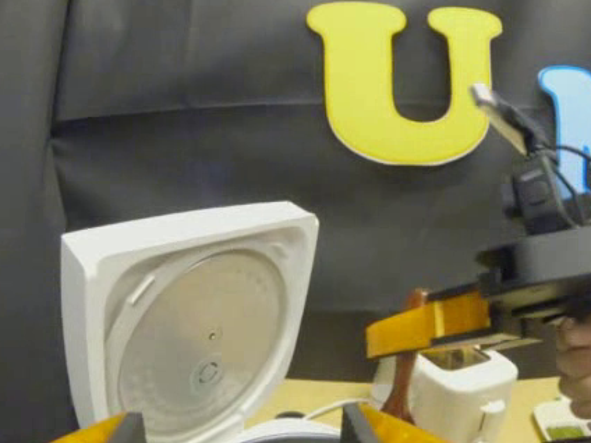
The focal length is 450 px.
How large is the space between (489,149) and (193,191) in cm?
56.0

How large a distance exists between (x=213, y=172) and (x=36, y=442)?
671 mm

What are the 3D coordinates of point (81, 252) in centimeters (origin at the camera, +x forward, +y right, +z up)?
(23.0, -12.1, -2.0)

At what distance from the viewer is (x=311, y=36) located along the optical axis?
74.5 centimetres

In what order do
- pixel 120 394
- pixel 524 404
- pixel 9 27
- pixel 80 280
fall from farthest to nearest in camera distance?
1. pixel 524 404
2. pixel 9 27
3. pixel 120 394
4. pixel 80 280

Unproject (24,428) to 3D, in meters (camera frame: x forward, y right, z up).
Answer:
(0.596, -0.466, -0.419)

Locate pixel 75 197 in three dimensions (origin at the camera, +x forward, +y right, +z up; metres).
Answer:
(0.788, -0.425, 0.056)

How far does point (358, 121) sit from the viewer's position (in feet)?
2.514

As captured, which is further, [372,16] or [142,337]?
[372,16]

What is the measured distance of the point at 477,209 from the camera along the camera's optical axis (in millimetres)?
780

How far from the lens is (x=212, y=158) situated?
795 mm

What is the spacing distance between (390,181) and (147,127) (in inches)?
18.38

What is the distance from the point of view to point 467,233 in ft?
2.590

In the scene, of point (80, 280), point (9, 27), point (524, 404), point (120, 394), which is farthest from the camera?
point (524, 404)

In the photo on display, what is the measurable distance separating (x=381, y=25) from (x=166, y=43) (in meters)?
0.406

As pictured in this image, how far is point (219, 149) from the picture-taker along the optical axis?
79.1 cm

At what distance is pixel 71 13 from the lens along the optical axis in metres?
0.746

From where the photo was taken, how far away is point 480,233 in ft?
2.582

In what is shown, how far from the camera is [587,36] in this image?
27.23 inches

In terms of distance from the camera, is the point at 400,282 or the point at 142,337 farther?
the point at 400,282

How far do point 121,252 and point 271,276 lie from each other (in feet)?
0.633

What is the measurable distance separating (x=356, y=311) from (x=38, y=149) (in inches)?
27.27

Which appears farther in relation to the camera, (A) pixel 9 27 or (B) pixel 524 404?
(B) pixel 524 404
